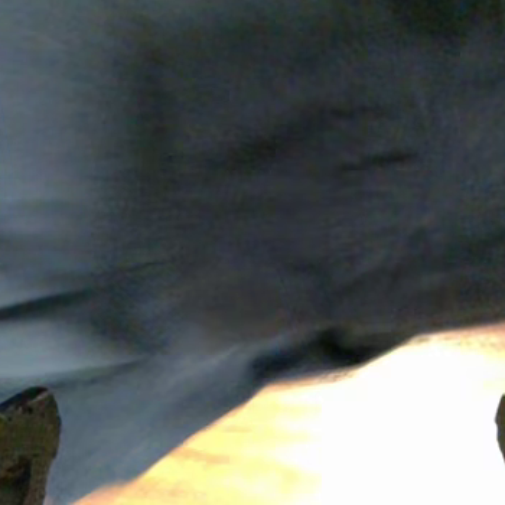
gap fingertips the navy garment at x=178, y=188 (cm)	8
